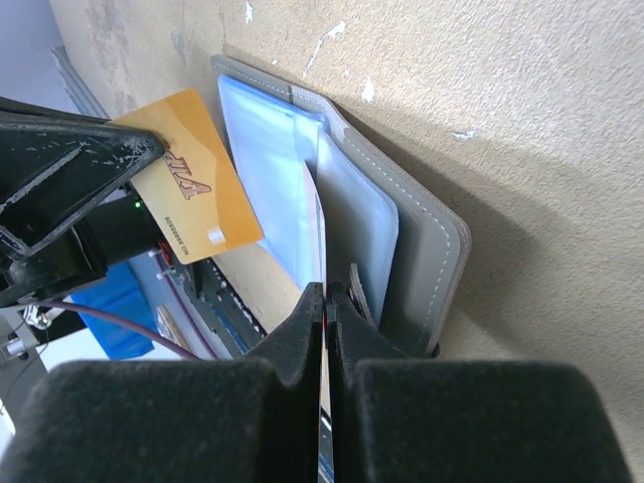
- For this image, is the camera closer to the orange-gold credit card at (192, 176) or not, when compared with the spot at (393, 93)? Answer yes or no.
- No
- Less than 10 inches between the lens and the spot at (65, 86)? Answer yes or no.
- No
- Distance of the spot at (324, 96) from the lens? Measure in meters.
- Estimated at 0.144 meters.
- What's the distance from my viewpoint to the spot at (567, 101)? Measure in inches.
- 3.3 inches or so.
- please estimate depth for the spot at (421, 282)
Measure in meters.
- That's 0.120 meters.
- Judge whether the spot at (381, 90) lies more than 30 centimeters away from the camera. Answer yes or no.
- No
